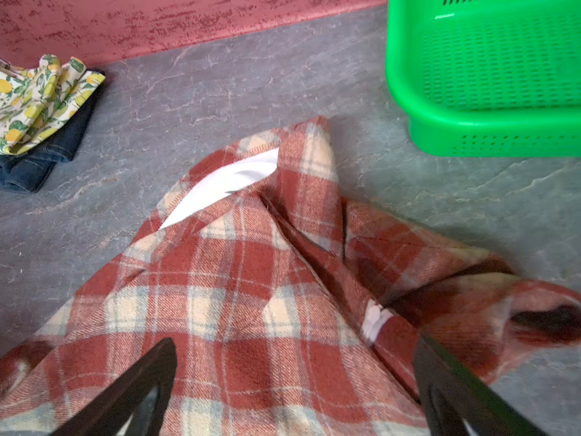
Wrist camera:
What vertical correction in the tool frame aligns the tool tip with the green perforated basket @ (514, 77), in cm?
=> up 9.0
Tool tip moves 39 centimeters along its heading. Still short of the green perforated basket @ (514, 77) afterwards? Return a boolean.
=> false
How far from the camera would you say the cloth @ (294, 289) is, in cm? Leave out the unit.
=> 20.6
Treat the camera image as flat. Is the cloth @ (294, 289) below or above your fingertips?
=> above
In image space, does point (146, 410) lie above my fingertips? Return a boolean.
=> false
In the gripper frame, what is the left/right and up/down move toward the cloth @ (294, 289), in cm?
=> right 0.5 and down 6.0
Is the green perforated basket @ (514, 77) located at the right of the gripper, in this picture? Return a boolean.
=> true
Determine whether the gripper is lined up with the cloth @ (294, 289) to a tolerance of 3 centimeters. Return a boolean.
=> false
